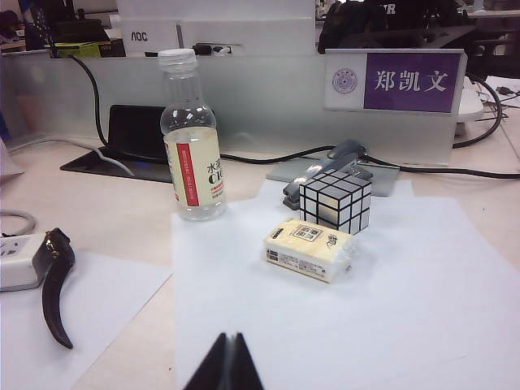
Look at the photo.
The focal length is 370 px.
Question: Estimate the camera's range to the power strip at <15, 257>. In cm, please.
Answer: 36.7 cm

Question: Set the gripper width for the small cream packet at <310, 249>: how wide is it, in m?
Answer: 0.054 m

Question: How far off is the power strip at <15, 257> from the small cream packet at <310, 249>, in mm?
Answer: 291 mm

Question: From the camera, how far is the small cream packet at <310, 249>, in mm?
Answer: 356 mm

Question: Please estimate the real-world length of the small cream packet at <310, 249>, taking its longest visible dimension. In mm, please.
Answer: 87 mm

